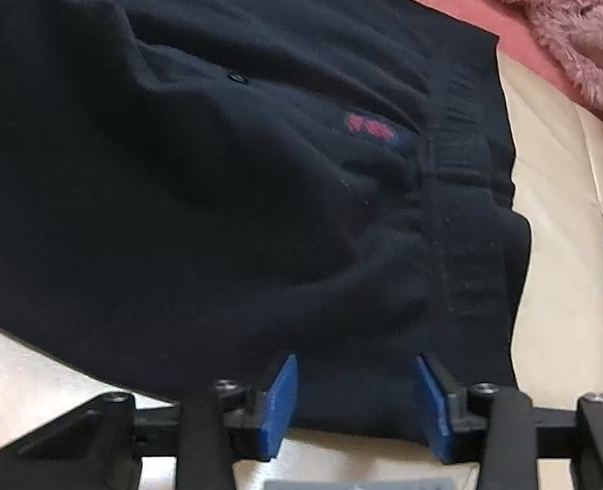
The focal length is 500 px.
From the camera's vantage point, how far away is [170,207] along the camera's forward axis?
0.211 meters

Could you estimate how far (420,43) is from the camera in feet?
1.129

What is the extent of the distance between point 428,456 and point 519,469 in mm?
143

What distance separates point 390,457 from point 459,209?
0.411ft

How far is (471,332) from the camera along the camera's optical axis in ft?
0.696

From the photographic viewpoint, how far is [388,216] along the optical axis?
0.238 m

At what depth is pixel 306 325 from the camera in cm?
19.9

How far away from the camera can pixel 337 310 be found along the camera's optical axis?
204 mm

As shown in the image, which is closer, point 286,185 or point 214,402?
point 214,402

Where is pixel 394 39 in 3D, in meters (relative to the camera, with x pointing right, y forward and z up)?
(0.063, 0.337, 0.146)

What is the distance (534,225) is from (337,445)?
0.189 m

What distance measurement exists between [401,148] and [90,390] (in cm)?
19.3

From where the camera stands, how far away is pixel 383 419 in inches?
7.43

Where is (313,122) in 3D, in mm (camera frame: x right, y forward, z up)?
(5, 250, 61)

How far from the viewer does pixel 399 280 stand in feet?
0.705

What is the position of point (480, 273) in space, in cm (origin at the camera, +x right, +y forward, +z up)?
(8.2, 22.5, -1.3)

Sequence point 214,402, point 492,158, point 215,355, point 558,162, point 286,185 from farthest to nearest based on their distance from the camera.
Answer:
point 558,162 > point 492,158 > point 286,185 > point 215,355 > point 214,402

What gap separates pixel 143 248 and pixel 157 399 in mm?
60

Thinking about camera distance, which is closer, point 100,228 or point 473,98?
point 100,228

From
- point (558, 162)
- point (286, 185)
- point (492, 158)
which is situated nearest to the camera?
point (286, 185)

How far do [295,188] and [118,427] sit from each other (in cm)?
15.0

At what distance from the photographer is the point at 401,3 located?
1.232 feet

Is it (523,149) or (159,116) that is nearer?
(159,116)
